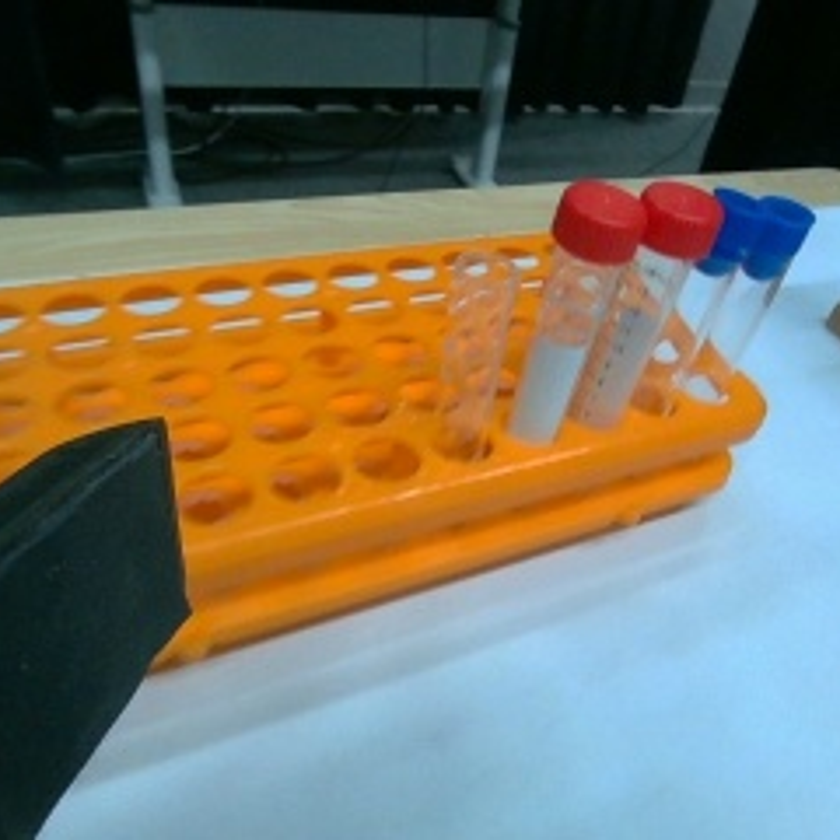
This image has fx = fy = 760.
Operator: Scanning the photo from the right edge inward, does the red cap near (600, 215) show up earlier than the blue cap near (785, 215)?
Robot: no
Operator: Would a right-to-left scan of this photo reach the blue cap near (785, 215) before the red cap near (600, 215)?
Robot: yes
